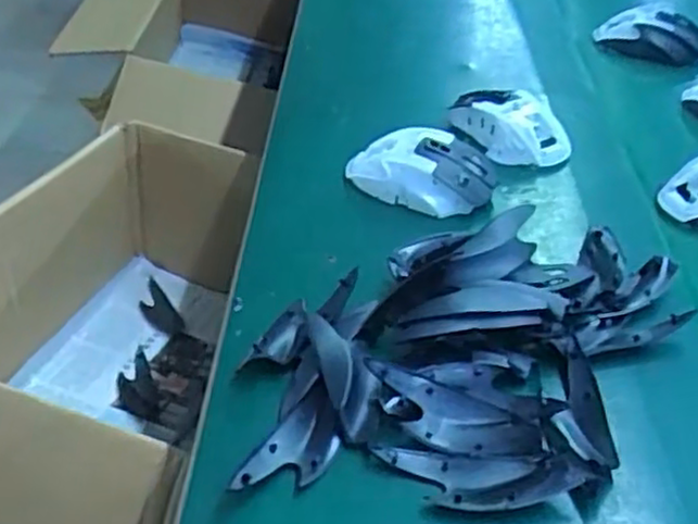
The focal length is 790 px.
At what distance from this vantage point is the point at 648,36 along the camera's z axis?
84.3cm

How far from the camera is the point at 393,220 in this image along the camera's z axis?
58.7 centimetres

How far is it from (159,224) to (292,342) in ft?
1.66

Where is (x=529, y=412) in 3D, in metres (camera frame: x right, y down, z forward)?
(0.099, 0.082, 0.430)

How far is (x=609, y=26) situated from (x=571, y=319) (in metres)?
0.48

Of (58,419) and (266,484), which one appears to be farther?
(58,419)

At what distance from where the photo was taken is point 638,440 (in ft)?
1.39

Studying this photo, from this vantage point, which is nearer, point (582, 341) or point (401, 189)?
point (582, 341)

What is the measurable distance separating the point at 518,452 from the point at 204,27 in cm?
159.8

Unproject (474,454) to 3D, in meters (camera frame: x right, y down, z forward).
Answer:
(0.066, 0.101, 0.414)

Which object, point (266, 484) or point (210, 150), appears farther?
point (210, 150)

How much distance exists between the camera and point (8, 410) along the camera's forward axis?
21.84 inches

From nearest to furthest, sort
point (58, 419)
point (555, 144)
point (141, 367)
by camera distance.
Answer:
point (58, 419) < point (555, 144) < point (141, 367)

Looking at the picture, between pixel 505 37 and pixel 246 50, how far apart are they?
110.1 centimetres

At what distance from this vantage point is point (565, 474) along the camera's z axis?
1.272 feet

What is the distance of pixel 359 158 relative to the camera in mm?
624

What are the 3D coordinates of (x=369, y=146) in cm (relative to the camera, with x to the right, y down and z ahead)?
(1.6, -9.2, 63.0)

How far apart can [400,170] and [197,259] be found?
427 mm

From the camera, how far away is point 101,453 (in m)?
0.54

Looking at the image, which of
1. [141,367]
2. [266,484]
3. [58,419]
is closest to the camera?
[266,484]

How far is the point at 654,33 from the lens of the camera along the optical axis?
84.2 cm

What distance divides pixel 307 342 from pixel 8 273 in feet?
1.33

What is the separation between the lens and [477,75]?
787 mm
